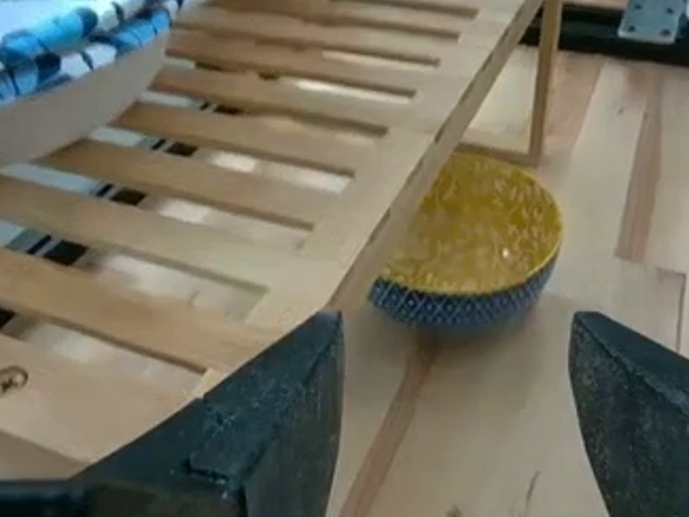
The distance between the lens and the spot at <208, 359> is 6.2 inches.
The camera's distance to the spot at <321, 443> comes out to 3.5 inches.
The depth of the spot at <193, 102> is 9.8 inches.
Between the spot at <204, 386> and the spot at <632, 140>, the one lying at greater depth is the spot at <632, 140>.
